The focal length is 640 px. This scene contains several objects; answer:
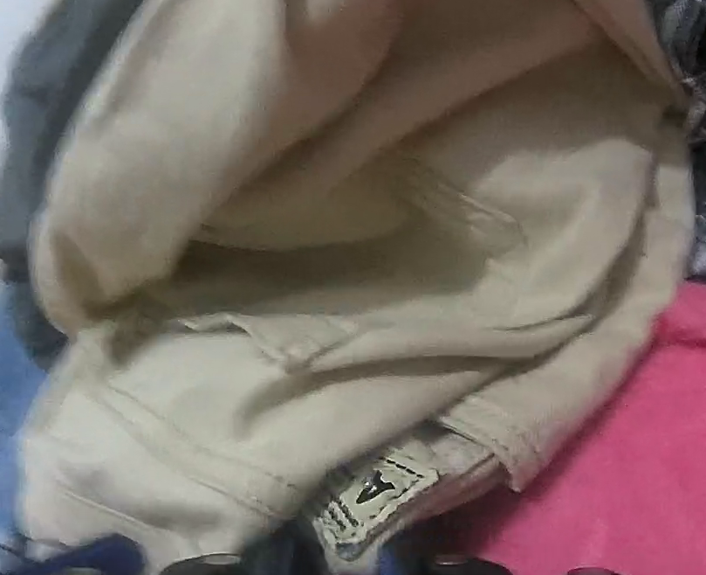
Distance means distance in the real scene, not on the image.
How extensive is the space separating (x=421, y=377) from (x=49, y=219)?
138mm

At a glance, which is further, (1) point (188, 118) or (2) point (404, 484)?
(1) point (188, 118)

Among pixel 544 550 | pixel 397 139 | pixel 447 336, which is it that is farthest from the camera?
pixel 397 139

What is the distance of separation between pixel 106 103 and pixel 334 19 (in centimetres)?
7.3

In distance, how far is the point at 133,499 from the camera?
15.9cm

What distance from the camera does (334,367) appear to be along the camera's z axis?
15.1 cm

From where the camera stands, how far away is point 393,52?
0.576ft

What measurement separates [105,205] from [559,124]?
0.139 metres

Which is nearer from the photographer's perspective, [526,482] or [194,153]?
[526,482]

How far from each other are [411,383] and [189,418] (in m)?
0.058

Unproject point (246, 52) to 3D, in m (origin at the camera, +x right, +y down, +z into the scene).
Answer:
(-0.027, -0.061, 0.160)

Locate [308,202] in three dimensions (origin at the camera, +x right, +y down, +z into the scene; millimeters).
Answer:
(-13, -25, 192)

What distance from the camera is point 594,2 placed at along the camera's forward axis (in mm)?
159

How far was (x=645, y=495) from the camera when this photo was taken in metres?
0.126

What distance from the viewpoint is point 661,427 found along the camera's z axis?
0.446 feet

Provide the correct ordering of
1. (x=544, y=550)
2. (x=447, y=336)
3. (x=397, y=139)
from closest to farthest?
(x=544, y=550) → (x=447, y=336) → (x=397, y=139)

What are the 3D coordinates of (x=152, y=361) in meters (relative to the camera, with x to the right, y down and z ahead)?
(-0.062, 0.022, 0.194)

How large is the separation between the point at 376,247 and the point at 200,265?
0.061 metres

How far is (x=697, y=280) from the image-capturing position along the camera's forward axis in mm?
160

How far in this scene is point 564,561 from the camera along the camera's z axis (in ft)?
0.410

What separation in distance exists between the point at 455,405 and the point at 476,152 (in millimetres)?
76

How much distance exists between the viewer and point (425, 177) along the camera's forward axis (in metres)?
0.186

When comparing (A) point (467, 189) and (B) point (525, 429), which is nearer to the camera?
(B) point (525, 429)
